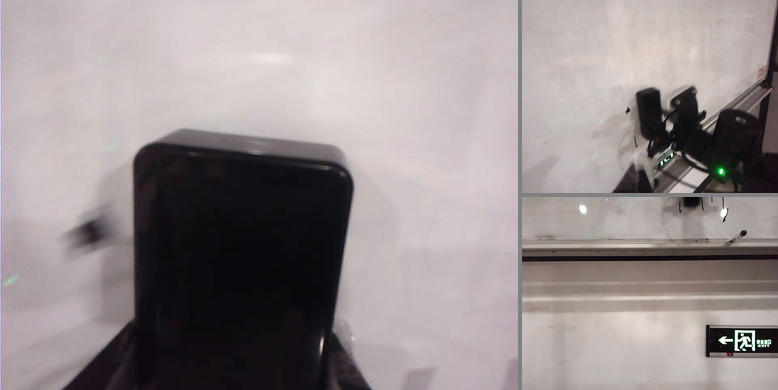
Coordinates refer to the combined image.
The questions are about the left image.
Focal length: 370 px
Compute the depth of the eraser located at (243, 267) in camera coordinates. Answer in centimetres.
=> 10.1
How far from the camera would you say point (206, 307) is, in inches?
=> 4.1
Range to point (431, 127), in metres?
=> 0.119
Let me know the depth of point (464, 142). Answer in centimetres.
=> 12.1
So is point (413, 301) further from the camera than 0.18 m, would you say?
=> No
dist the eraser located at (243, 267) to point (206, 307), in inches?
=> 0.6
